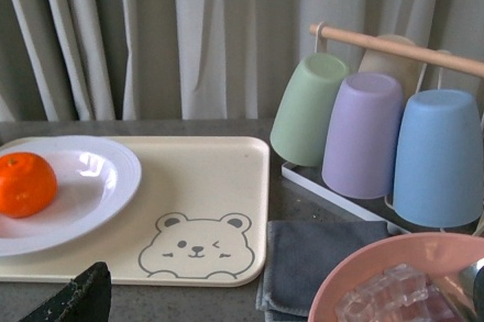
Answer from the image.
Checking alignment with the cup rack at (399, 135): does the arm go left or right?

right

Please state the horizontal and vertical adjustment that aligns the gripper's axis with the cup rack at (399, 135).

4.7 inches to the right, then 3.6 inches down

